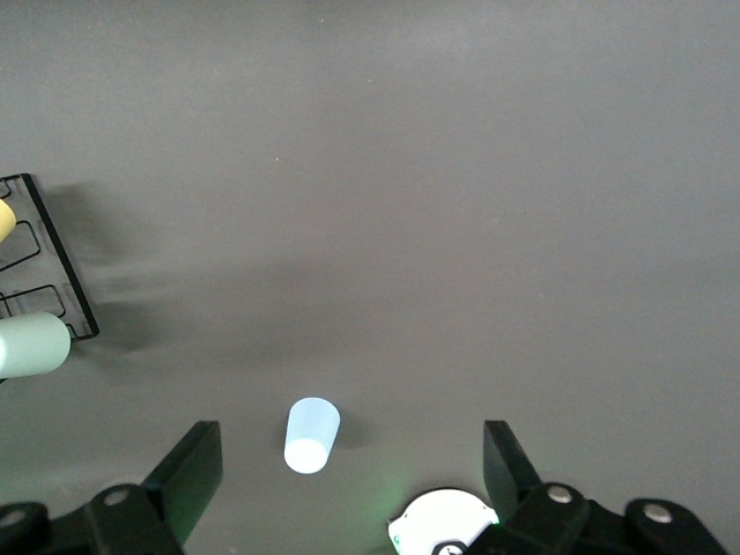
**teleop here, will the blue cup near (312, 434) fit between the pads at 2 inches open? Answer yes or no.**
no

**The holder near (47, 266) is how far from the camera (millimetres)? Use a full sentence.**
Looking through the camera, the holder near (47, 266) is about 593 millimetres away.

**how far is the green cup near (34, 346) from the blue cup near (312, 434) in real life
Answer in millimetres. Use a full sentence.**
The straight-line distance between the blue cup near (312, 434) and the green cup near (34, 346) is 342 millimetres.

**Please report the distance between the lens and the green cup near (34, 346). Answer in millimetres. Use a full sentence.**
The distance from the camera to the green cup near (34, 346) is 500 millimetres.

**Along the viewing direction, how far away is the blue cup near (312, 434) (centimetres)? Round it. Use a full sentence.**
The blue cup near (312, 434) lies at roughly 59 centimetres from the camera.

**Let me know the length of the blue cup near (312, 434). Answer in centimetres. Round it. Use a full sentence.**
The maximum extent of the blue cup near (312, 434) is roughly 11 centimetres.

